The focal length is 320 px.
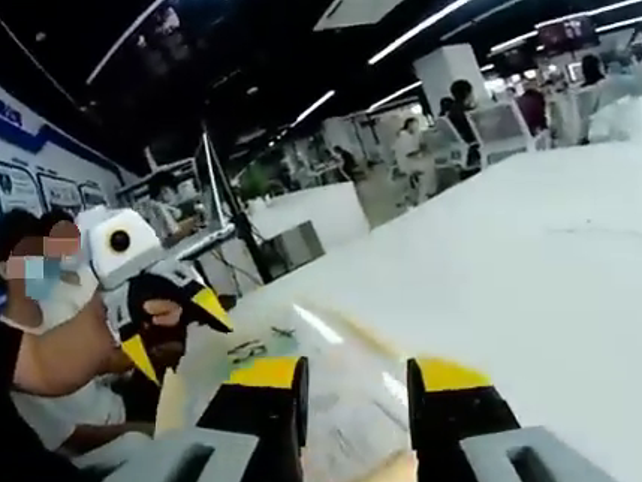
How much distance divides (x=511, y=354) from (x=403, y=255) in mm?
333

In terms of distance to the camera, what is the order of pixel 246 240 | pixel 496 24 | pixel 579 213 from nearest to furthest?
pixel 579 213
pixel 246 240
pixel 496 24

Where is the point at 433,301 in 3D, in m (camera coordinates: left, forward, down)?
(-0.138, 0.372, 0.077)

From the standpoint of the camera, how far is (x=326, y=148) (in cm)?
498.3

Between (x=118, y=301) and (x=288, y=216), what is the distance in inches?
73.25

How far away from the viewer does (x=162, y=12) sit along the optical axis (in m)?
0.609

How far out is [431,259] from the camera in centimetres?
48.9

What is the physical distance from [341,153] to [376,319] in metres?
4.842

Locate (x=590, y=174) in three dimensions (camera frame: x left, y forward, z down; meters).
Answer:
(-0.600, 0.511, -0.140)

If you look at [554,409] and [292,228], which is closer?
[554,409]

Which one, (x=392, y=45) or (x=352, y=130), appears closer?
(x=392, y=45)

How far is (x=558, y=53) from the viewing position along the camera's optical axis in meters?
2.078

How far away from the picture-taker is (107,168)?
382.7 centimetres

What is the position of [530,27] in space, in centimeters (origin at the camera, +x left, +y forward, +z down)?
(-301.1, 311.1, -312.7)

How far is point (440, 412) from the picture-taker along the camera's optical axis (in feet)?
0.245

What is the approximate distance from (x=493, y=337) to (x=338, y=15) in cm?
361.7

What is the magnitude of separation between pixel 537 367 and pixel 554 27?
11.515ft

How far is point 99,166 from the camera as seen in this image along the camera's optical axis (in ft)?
11.427

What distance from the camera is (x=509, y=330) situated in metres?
0.258

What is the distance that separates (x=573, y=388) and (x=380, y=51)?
5.108 m

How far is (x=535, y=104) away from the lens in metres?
2.050

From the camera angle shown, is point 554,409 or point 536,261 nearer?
point 554,409

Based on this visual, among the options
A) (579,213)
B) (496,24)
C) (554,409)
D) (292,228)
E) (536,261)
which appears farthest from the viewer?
(496,24)
